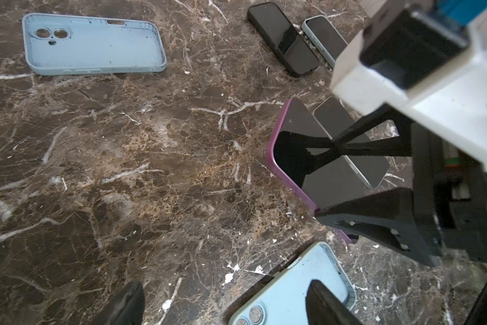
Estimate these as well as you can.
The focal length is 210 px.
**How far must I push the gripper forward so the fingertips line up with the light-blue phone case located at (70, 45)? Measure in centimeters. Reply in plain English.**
The forward distance from the fingertips along the tool axis to the light-blue phone case located at (70, 45) is 22.9 centimeters.

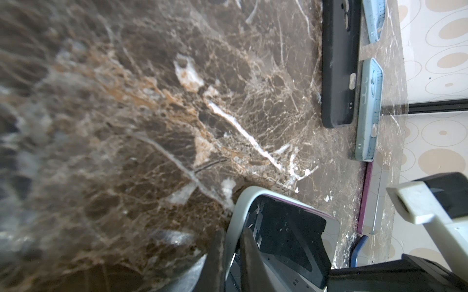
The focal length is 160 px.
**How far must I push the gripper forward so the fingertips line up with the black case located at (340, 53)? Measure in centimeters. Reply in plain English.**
The forward distance from the fingertips along the tool axis to the black case located at (340, 53) is 14.9 centimeters.

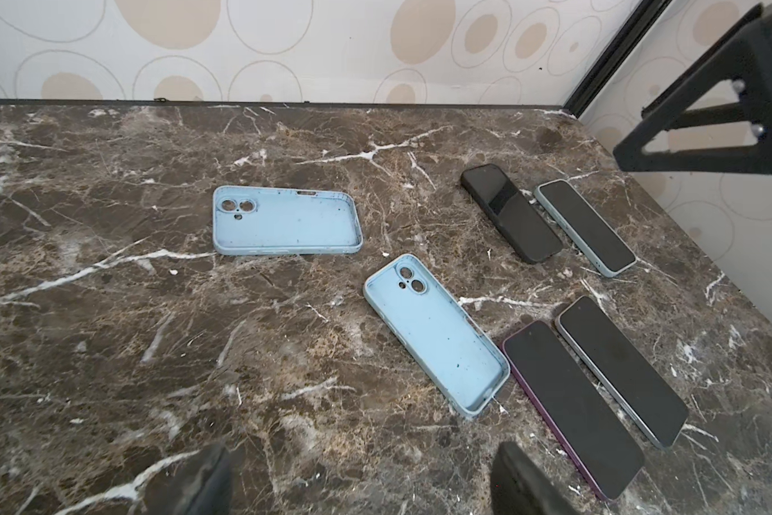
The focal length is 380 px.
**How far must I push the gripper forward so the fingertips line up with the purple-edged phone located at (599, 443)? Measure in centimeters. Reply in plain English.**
The forward distance from the fingertips along the tool axis to the purple-edged phone located at (599, 443) is 16.8 centimeters.

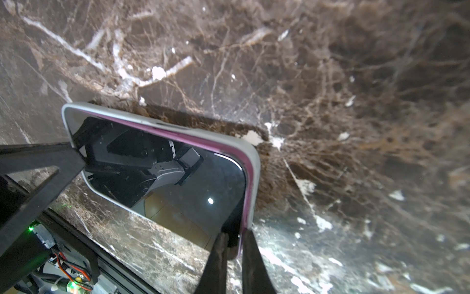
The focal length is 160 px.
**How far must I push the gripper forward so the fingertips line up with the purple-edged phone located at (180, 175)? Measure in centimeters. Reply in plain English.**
The forward distance from the fingertips along the tool axis to the purple-edged phone located at (180, 175) is 2.1 centimeters.

